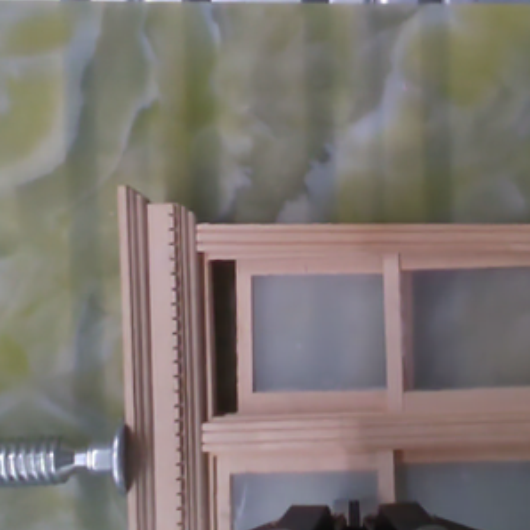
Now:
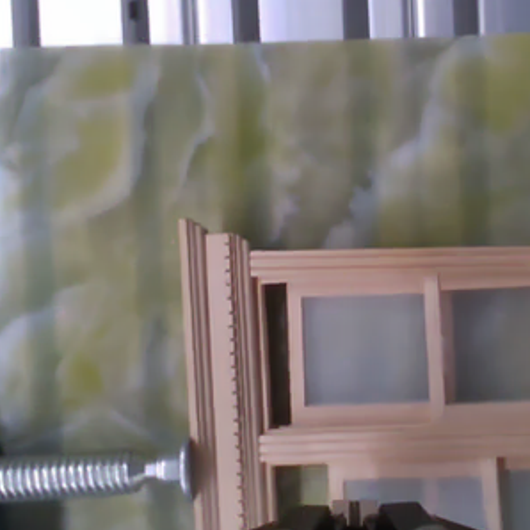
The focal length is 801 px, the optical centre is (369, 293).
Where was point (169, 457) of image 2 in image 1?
[102, 446]
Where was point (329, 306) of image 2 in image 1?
[282, 285]
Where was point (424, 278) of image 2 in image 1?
[383, 256]
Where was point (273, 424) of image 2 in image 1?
[217, 411]
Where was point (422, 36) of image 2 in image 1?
[384, 2]
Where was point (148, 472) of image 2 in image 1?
[77, 461]
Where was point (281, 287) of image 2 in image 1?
[230, 264]
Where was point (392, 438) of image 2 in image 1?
[346, 426]
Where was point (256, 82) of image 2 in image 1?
[206, 44]
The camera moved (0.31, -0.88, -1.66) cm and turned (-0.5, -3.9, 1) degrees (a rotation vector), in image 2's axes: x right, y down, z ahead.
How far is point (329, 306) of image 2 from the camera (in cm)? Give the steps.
Match in image 1: (282, 285)
Lens distortion: small
Corrected for the turn = (282, 285) rotated by (0.5, 3.9, -1) degrees = (337, 279)
Parallax in y = 279 - 306 = -27 px
Pixels from centre = 279 - 293 = -14 px
Depth = (focal length * move down - pixels from centre * move ahead) / parallax = (801 * (-0.88) - (-14) * (-1.66)) / (-27) = (-704.88 - 23.24) / (-27) = -728.12 / (-27) = 27.0 cm
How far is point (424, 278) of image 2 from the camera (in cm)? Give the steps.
Match in image 1: (383, 256)
Lens distortion: small
Corrected for the turn = (383, 256) rotated by (0.5, 3.9, -1) degrees = (437, 248)
Parallax in y = 248 - 278 = -30 px
Pixels from centre = 248 - 293 = -45 px
Depth = (focal length * move down - pixels from centre * move ahead) / parallax = (801 * (-0.88) - (-45) * (-1.66)) / (-30) = (-704.88 - 74.7) / (-30) = -779.58 / (-30) = 26.0 cm
